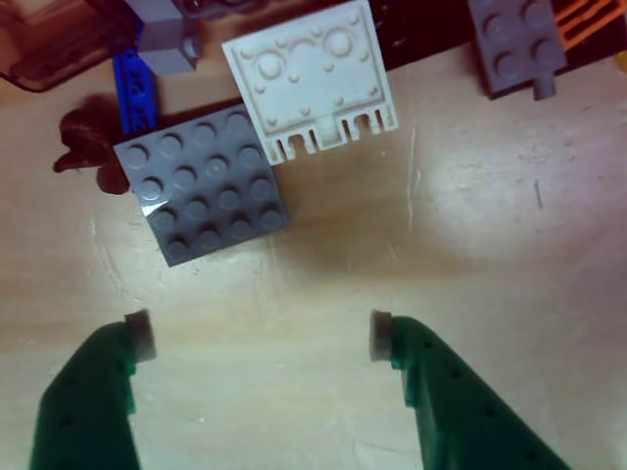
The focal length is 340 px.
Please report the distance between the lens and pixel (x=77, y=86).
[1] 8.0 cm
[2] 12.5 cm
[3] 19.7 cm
[2] 12.5 cm
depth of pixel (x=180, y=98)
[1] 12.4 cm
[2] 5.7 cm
[1] 12.4 cm
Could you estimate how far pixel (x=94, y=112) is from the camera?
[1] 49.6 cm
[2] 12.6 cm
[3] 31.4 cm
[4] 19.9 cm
[2] 12.6 cm
